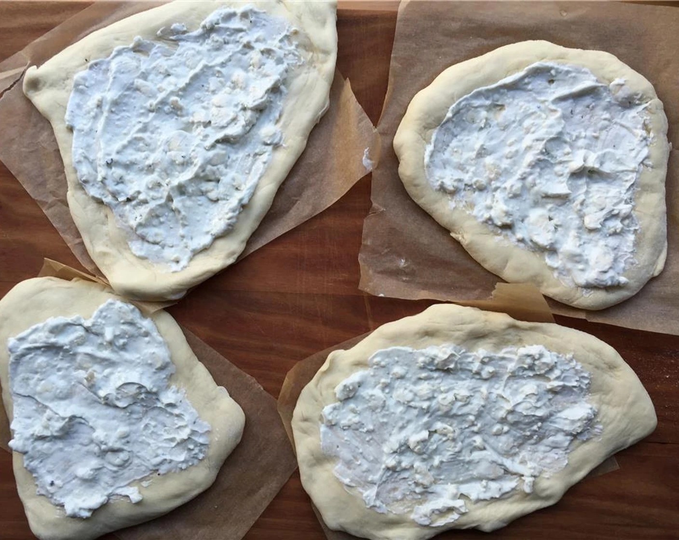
How long is the blue cheese crema at (x=455, y=426) at its longest point, in centimetres?

21.4

Exceeds 9 cm in width: the raw pizza dough at (x=481, y=232)?

Yes.

How far from the camera would you say the raw pizza dough at (x=481, y=232) is, in centimetres?

68.9

